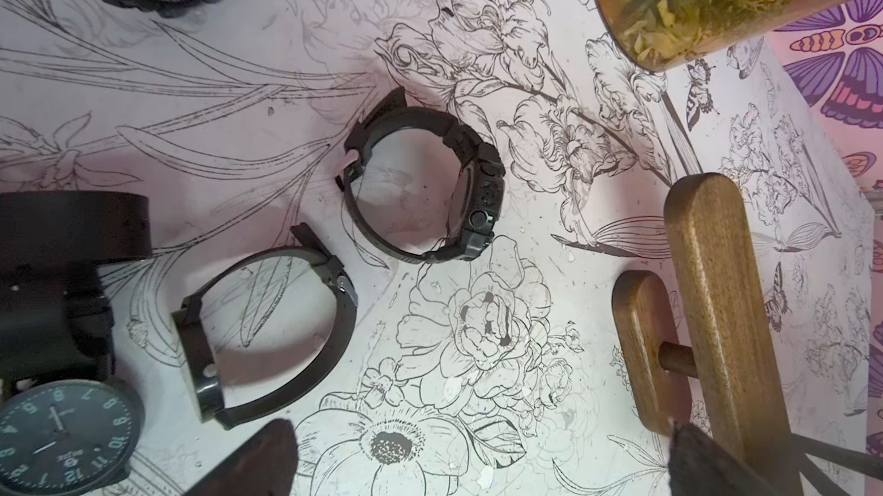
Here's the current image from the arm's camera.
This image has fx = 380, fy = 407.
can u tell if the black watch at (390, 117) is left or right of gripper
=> From the hand's current position, the black watch at (390, 117) is to the left.
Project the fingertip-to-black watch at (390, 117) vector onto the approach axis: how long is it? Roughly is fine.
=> In the gripper's forward direction, the gap from the tips to the black watch at (390, 117) measures 13 cm.
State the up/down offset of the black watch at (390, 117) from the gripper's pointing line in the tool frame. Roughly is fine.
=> The TCP, moving up or down in the tool frame to center on the black watch at (390, 117), needs to go 5 cm up.
